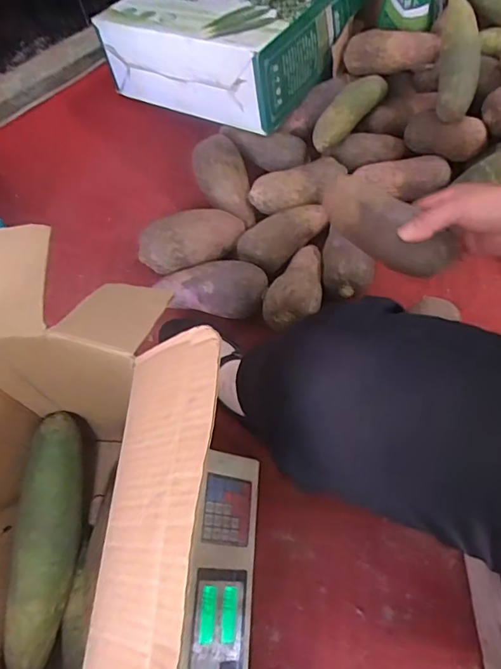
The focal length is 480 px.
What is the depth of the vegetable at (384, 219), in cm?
48.9
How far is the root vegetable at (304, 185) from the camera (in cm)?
77.0
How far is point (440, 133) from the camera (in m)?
0.750
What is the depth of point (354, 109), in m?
0.767
